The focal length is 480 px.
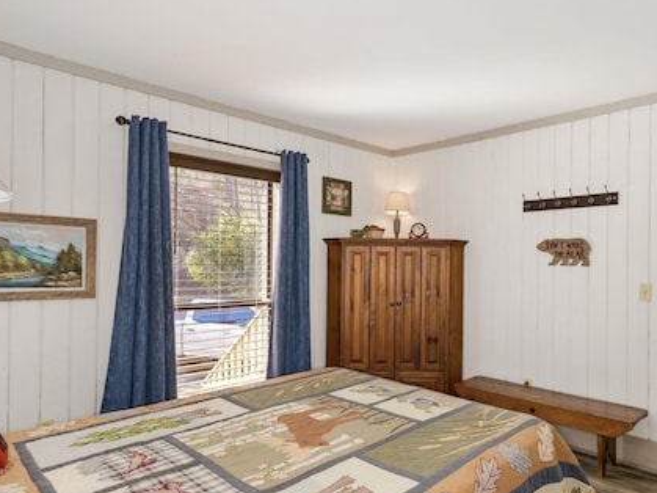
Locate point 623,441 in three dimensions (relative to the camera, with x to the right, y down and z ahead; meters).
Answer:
(2.11, 1.40, 3.15)

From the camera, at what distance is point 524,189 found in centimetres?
381

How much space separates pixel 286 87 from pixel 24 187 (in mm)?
1626

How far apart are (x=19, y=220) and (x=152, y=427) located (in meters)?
1.46

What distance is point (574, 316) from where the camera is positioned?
3445mm

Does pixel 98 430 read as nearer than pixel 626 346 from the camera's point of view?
Yes

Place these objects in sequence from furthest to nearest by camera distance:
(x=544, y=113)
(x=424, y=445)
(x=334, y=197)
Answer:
(x=334, y=197)
(x=544, y=113)
(x=424, y=445)

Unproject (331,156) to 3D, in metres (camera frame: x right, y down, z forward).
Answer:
(0.05, -0.80, 4.38)

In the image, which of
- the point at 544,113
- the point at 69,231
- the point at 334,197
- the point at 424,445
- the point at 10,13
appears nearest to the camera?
the point at 424,445

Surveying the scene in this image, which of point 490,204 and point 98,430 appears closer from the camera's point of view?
point 98,430

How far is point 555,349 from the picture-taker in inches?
139

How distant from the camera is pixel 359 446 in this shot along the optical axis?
194cm

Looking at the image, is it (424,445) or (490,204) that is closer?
(424,445)

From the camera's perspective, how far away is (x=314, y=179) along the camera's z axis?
4.25 metres

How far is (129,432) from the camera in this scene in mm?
2179

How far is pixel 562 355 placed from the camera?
350 cm

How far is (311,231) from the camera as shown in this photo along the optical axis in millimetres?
4193

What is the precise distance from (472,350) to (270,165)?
7.73ft

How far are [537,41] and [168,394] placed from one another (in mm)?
3020

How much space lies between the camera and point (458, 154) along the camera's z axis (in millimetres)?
4319

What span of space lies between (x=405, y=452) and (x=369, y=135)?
3.10 metres

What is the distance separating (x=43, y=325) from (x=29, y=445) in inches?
40.7

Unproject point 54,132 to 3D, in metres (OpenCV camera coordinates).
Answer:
(-1.55, -0.64, 3.01)
